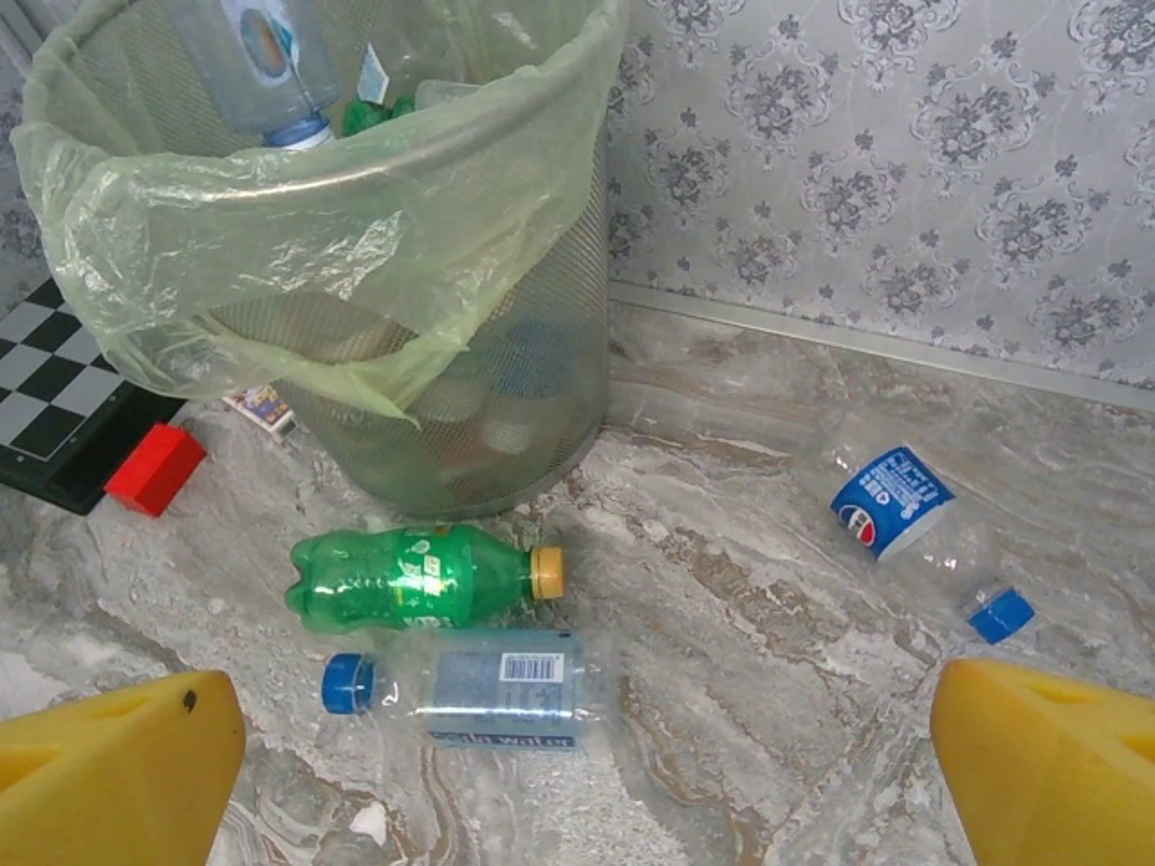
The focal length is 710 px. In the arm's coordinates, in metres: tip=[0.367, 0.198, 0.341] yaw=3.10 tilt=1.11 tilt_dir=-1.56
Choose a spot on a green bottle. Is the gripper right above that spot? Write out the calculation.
Green bottle: pixel (425, 574)
Where the gripper would land: below the image
Offset right in the image: about -0.114 m
Offset up in the image: about 0.153 m
Image right, in the arm's axes = (cos(yaw), sin(yaw)) = (cos(3.10), sin(3.10)) = (-0.999, 0.042)
Image up, in the arm's axes = (-sin(yaw), cos(yaw)) = (-0.042, -0.999)
Move = offset right * image right + offset up * image up = -0.114 * (-0.999, 0.042) + 0.153 * (-0.042, -0.999) = (0.107, -0.158) m
Target = tip + move = (0.367, 0.198) + (0.107, -0.158) = (0.474, 0.040) m
Distance to move = sqrt(0.107^2 + (-0.158)^2) = 0.191 m
Lined up (within 0.02 m)? 0.191 >= 0.02, so no
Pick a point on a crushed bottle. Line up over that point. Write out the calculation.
Crushed bottle: pixel (912, 515)
Where the gripper would land: below the image
Offset right in the image: about 0.159 m
Offset up in the image: about 0.176 m
Image right, in the arm's axes = (cos(yaw), sin(yaw)) = (cos(3.10), sin(3.10)) = (-0.999, 0.042)
Image up, in the arm's axes = (-sin(yaw), cos(yaw)) = (-0.042, -0.999)
Move = offset right * image right + offset up * image up = 0.159 * (-0.999, 0.042) + 0.176 * (-0.042, -0.999) = (-0.166, -0.169) m
Target = tip + move = (0.367, 0.198) + (-0.166, -0.169) = (0.201, 0.029) m
Distance to move = sqrt((-0.166)^2 + (-0.169)^2) = 0.237 m
Lined up already (within 0.02 m)? 0.237 >= 0.02, so no
